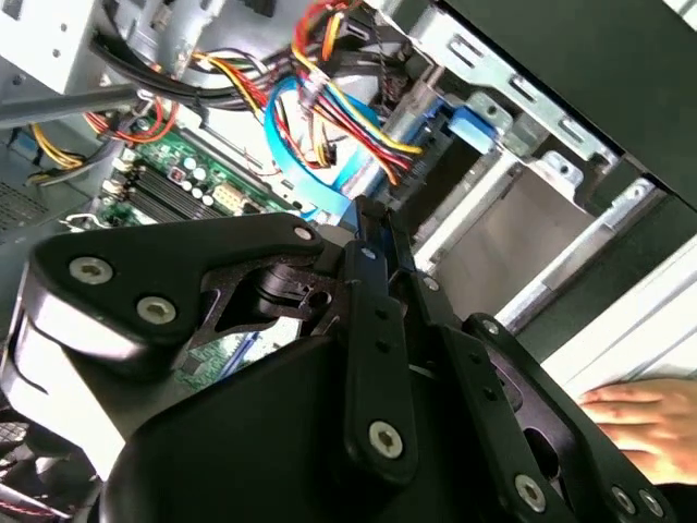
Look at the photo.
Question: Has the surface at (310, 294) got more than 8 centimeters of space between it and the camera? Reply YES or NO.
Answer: YES

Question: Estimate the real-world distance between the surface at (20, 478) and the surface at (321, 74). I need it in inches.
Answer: about 13.5 inches

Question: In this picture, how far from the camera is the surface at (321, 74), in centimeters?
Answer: about 14.8 centimeters

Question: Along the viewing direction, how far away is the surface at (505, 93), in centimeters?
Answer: about 14.2 centimeters

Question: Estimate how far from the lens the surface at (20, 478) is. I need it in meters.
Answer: about 0.297 meters

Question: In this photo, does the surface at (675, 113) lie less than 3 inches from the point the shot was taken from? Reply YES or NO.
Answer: NO

